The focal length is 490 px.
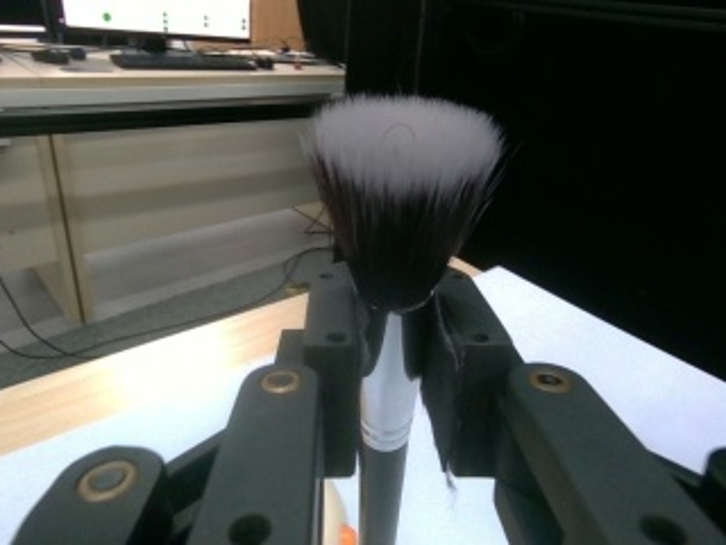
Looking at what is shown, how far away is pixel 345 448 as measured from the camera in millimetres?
82

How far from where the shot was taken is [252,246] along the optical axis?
202.9 centimetres

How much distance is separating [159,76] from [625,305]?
1.28 metres

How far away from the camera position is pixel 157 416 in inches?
15.06

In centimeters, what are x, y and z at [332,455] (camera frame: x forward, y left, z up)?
(8.2, 0.5, -3.0)

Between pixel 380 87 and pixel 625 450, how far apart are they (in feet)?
4.82

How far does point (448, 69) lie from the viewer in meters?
1.38

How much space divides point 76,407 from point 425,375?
411 mm

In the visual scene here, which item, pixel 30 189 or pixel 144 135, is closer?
pixel 30 189

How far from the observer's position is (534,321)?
0.58 metres

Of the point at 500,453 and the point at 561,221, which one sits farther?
the point at 561,221

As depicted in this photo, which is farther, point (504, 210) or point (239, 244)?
point (239, 244)

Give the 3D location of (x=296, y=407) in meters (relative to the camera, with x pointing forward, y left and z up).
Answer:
(0.064, 0.009, -0.018)

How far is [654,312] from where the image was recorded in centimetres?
104.2

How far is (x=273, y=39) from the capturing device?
204.4cm

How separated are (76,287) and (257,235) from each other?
0.81m

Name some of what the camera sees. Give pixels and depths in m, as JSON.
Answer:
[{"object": "silver ferrule", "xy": [384, 398], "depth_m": 0.096}]

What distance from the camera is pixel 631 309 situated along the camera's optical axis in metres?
1.08
